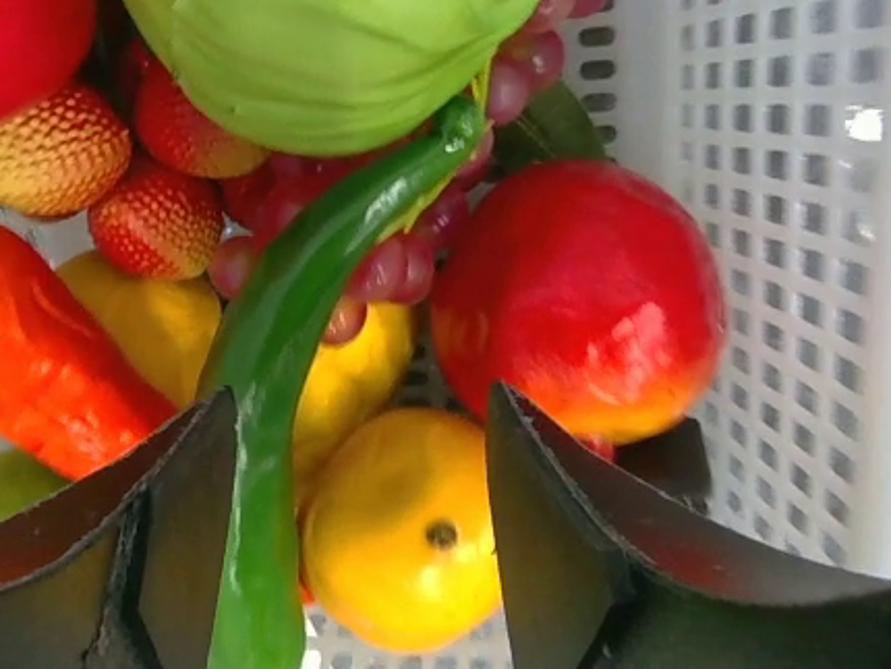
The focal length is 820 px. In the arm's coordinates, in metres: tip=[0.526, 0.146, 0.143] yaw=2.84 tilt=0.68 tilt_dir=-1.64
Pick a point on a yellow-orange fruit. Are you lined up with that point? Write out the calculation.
Yellow-orange fruit: pixel (398, 529)
Spot straight below the gripper: (413, 309)
Gap right in the picture ≈ 0.003 m
Gap up in the picture ≈ -0.040 m
Picture right, in the arm's axes = (cos(yaw), sin(yaw)) = (cos(2.84), sin(2.84)) = (-0.955, 0.297)
Picture up, in the arm's axes = (-sin(yaw), cos(yaw)) = (-0.297, -0.955)
Move = gap right · picture right + gap up · picture up = 0.003 · (-0.955, 0.297) + (-0.040) · (-0.297, -0.955) = (0.009, 0.039) m
New position = tip + move = (0.526, 0.146) + (0.009, 0.039) = (0.535, 0.185) m
Distance to move = √(0.009² + 0.039²) = 0.040 m
Lined up (within 0.02 m)? 0.040 ≥ 0.02, so no
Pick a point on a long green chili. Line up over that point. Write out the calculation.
Long green chili: pixel (284, 342)
Spot straight below the gripper: (413, 309)
Gap right in the picture ≈ -0.019 m
Gap up in the picture ≈ 0.007 m (as if seen from straight overhead; perspective puts the point's pixel below the landing spot)
Picture right, in the arm's axes = (cos(yaw), sin(yaw)) = (cos(2.84), sin(2.84)) = (-0.955, 0.297)
Picture up, in the arm's axes = (-sin(yaw), cos(yaw)) = (-0.297, -0.955)
Move = gap right · picture right + gap up · picture up = -0.019 · (-0.955, 0.297) + 0.007 · (-0.297, -0.955) = (0.016, -0.012) m
New position = tip + move = (0.526, 0.146) + (0.016, -0.012) = (0.542, 0.134) m
Distance to move = √(0.016² + (-0.012)²) = 0.02000 m
Lined up before the move (within 0.02 m)? 0.02000 ≥ 0.02, so no
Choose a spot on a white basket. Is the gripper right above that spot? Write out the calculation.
White basket: pixel (854, 218)
Spot straight below the gripper: (413, 309)
Gap right in the picture ≈ 0.094 m
Gap up in the picture ≈ 0.031 m
Picture right, in the arm's axes = (cos(yaw), sin(yaw)) = (cos(2.84), sin(2.84)) = (-0.955, 0.297)
Picture up, in the arm's axes = (-sin(yaw), cos(yaw)) = (-0.297, -0.955)
Move = gap right · picture right + gap up · picture up = 0.094 · (-0.955, 0.297) + 0.031 · (-0.297, -0.955) = (-0.099, -0.002) m
New position = tip + move = (0.526, 0.146) + (-0.099, -0.002) = (0.427, 0.144) m
Distance to move = √((-0.099)² + (-0.002)²) = 0.099 m
Lined up (within 0.02 m)? 0.099 ≥ 0.02, so no
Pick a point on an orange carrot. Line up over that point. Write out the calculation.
Orange carrot: pixel (5, 342)
Spot straight below the gripper: (413, 309)
Gap right in the picture ≈ -0.085 m
Gap up in the picture ≈ 0.003 m
Picture right, in the arm's axes = (cos(yaw), sin(yaw)) = (cos(2.84), sin(2.84)) = (-0.955, 0.297)
Picture up, in the arm's axes = (-sin(yaw), cos(yaw)) = (-0.297, -0.955)
Move = gap right · picture right + gap up · picture up = -0.085 · (-0.955, 0.297) + 0.003 · (-0.297, -0.955) = (0.080, -0.028) m
New position = tip + move = (0.526, 0.146) + (0.080, -0.028) = (0.606, 0.118) m
Distance to move = √(0.080² + (-0.028)²) = 0.085 m
Lined up before the move (within 0.02 m)? 0.085 ≥ 0.02, so no
